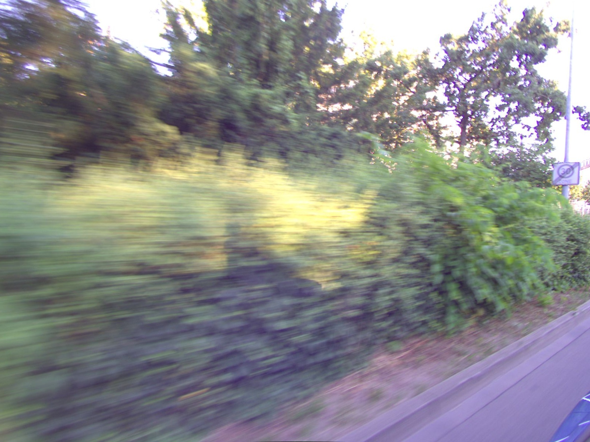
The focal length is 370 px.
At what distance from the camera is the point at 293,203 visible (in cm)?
310

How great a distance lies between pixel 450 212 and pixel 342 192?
1483 mm

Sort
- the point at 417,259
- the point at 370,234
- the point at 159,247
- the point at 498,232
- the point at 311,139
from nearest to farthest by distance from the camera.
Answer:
the point at 159,247 → the point at 370,234 → the point at 417,259 → the point at 498,232 → the point at 311,139

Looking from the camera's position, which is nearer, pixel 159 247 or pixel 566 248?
pixel 159 247

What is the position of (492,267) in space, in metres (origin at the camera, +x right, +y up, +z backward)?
(2.61, -0.59, -4.82)

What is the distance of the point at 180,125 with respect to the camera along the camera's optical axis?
6.19 metres

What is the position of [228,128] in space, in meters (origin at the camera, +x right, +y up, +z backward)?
(-1.07, 1.43, -5.86)

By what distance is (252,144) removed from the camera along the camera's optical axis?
6.10 metres

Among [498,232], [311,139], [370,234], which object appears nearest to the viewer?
[370,234]

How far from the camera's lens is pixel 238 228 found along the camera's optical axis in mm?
2439

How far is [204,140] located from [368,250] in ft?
11.3

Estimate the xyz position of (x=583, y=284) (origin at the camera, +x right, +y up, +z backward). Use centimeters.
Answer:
(620, -131, -778)

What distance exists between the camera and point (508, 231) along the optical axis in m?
4.63

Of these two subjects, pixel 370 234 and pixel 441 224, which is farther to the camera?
pixel 441 224

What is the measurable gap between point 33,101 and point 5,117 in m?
0.65

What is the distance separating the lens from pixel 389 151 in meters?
4.95

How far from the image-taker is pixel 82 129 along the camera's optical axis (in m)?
5.74

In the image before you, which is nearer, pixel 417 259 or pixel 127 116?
pixel 417 259

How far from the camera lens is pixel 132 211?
6.93ft

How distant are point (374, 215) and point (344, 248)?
1.69 ft

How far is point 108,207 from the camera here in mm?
2108

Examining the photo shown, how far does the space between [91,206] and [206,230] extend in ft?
2.10

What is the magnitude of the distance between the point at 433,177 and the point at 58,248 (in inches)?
164
